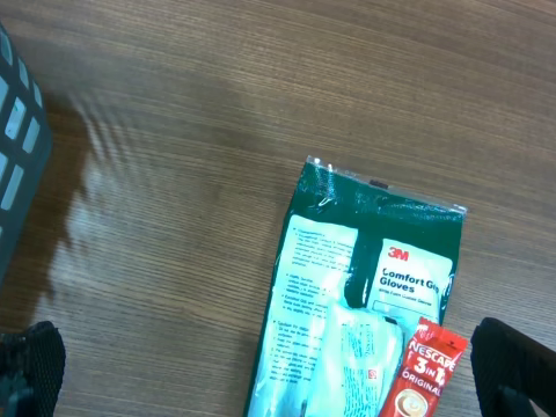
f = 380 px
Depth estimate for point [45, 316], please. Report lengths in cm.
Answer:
~25.4 cm.
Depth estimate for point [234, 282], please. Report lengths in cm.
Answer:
~27.8 cm.
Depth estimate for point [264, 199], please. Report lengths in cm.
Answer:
~29.6 cm.
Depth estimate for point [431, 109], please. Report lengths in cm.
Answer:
~33.5 cm.
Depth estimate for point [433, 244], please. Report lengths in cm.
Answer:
~29.0 cm.
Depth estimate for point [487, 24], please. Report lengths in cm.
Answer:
~36.6 cm.
